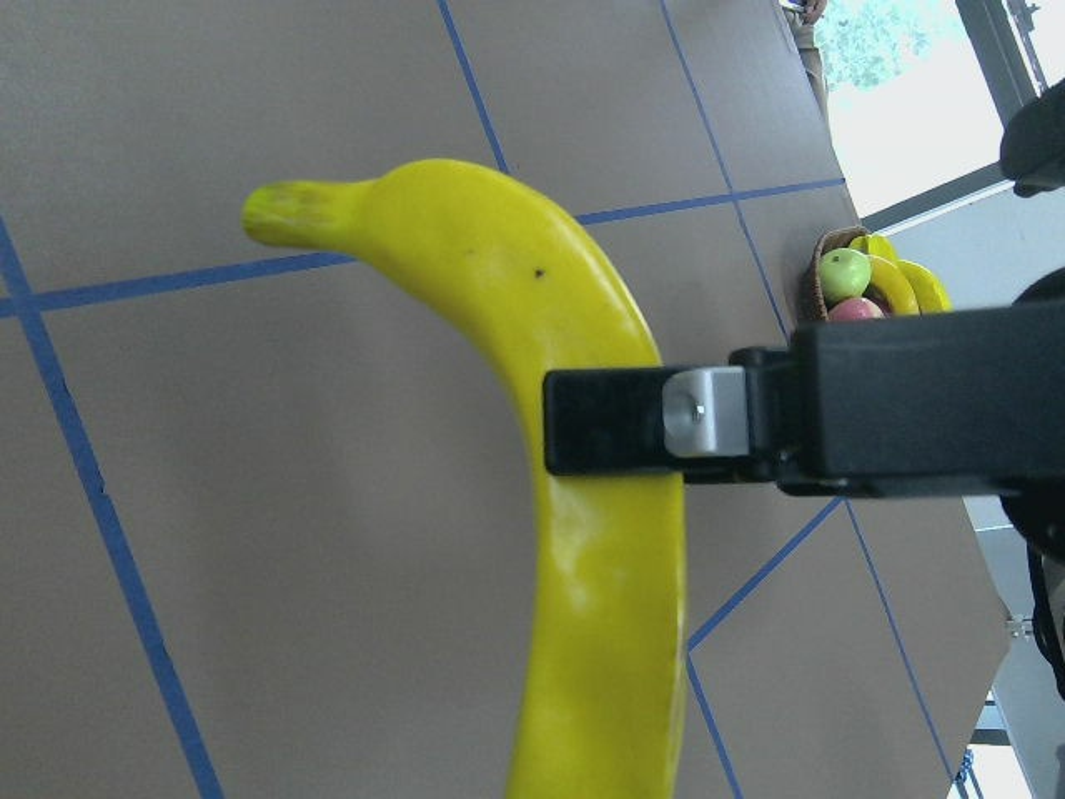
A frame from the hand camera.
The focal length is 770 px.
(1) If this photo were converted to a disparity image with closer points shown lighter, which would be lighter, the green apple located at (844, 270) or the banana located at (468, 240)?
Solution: The banana.
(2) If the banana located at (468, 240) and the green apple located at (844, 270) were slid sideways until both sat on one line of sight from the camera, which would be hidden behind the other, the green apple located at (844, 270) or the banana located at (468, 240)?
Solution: The green apple.
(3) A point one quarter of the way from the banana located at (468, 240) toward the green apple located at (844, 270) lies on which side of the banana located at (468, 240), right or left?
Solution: Right.
